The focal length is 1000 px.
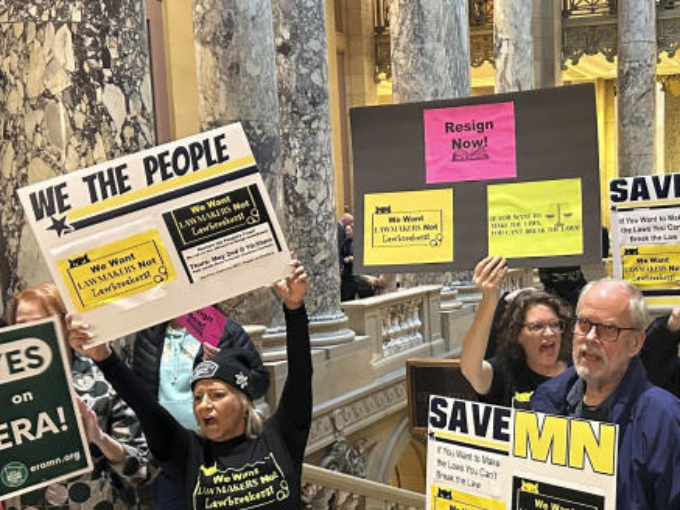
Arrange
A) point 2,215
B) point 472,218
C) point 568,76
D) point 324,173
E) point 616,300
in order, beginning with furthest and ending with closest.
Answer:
point 568,76 → point 324,173 → point 2,215 → point 472,218 → point 616,300

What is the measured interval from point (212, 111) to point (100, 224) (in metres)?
6.23

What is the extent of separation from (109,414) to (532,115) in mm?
2142

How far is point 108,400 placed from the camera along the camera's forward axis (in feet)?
13.8

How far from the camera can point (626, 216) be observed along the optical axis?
15.2ft

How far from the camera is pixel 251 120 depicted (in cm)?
973

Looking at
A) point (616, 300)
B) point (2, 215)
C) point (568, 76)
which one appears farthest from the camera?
point (568, 76)

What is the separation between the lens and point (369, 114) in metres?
4.48

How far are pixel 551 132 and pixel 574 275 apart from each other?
4.39ft

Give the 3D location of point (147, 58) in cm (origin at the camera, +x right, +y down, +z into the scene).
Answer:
(-100, -104, 564)

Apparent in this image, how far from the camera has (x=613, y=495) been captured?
2.50 meters

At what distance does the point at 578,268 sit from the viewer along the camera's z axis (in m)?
4.98

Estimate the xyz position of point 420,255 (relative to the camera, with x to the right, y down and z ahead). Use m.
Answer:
(0.36, 0.00, 4.40)

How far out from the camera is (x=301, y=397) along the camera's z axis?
3643mm

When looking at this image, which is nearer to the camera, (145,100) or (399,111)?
(399,111)

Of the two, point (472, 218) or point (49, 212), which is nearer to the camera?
point (49, 212)

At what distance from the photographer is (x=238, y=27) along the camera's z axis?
31.8 ft

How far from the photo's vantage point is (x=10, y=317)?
455 centimetres

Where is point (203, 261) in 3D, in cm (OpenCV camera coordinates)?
(-47, 3, 363)

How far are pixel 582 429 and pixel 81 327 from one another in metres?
1.85

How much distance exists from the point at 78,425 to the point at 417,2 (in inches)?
448

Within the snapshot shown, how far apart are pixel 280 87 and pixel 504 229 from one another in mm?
7444

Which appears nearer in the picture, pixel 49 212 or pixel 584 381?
pixel 584 381
